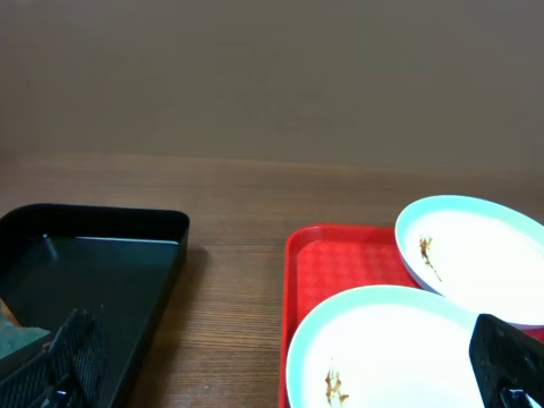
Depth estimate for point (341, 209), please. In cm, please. 49.1
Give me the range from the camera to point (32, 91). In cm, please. 58.4
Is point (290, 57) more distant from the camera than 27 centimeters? yep
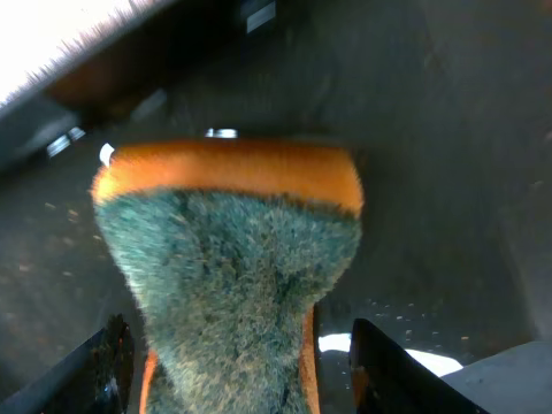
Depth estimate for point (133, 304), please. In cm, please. 11.3
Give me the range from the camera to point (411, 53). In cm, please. 9.3
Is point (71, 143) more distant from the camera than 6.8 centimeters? yep
